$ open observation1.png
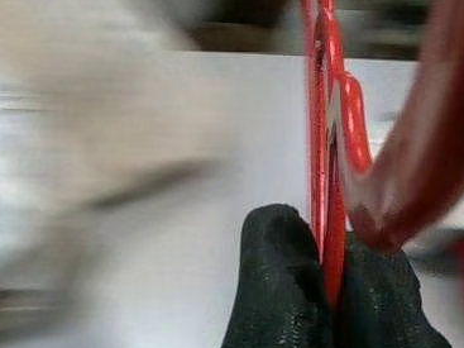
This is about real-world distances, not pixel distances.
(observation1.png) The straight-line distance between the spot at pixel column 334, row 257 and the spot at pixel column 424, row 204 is 1.5cm.
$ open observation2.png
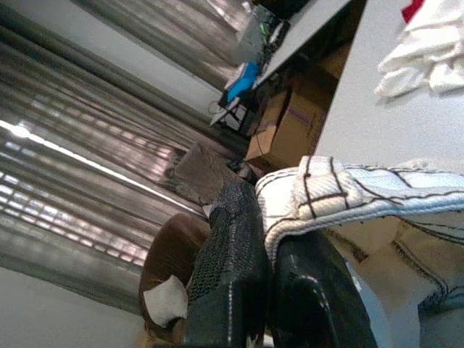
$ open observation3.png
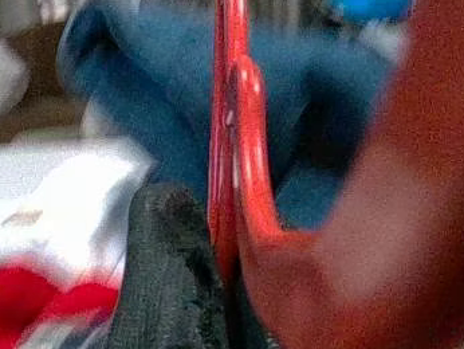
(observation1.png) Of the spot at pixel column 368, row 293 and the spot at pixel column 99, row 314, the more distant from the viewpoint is the spot at pixel column 99, row 314.
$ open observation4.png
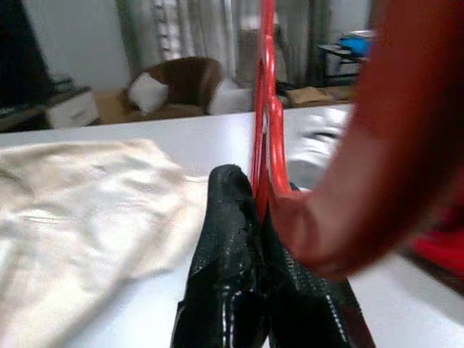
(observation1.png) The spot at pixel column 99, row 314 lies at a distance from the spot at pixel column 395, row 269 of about 25.9cm.
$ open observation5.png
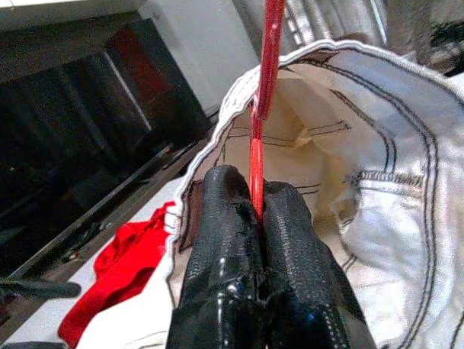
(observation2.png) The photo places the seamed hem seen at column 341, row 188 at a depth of 6.5cm.
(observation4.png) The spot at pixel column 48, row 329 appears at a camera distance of 22.9cm.
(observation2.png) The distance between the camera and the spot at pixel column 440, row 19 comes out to 42.7cm.
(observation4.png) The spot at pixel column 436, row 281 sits 25.2cm from the camera.
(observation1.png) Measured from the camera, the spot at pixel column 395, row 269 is 7.3cm away.
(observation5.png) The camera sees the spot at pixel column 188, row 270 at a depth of 6.3cm.
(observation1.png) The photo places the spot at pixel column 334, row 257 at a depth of 7.5cm.
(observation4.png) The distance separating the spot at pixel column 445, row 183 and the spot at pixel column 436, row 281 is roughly 24.8cm.
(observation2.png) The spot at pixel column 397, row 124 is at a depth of 48.3cm.
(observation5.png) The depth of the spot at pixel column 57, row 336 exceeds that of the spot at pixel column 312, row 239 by 39.6cm.
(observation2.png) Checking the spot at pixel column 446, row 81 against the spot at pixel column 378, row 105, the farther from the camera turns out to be the spot at pixel column 378, row 105.
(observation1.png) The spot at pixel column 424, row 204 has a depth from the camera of 7.1cm.
